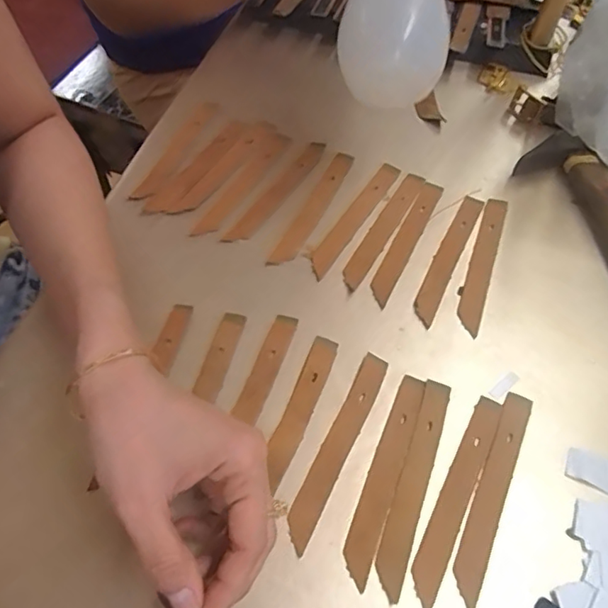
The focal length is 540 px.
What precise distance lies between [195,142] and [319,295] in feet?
0.603

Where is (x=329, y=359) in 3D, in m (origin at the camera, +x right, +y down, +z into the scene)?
(0.017, 0.037, 0.356)

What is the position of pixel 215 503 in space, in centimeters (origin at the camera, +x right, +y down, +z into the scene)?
(-4.7, 10.7, 28.9)

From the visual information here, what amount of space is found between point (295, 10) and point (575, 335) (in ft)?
1.339

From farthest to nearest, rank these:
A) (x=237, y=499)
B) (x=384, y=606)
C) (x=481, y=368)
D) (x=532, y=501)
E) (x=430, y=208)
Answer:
(x=430, y=208) → (x=481, y=368) → (x=532, y=501) → (x=384, y=606) → (x=237, y=499)

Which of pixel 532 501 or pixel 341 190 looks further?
pixel 341 190

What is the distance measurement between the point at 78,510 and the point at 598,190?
433 mm

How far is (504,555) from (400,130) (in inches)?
13.42

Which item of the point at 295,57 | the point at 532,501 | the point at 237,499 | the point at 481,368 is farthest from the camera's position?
the point at 295,57

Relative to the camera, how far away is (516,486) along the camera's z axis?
0.317 meters

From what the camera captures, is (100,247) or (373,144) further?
(373,144)

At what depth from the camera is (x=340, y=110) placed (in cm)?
49.0

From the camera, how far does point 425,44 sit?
350 millimetres

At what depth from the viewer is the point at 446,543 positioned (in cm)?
30.0

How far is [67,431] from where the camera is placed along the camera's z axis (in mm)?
320

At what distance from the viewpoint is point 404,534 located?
30.2cm

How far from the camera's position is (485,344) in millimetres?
368

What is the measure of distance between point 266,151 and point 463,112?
184mm

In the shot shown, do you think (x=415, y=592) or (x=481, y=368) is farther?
(x=481, y=368)

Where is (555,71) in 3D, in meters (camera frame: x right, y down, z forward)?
(0.241, -0.223, 0.515)

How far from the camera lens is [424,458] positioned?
1.072 feet

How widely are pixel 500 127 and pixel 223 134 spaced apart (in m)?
0.246

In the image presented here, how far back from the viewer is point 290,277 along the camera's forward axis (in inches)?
15.39
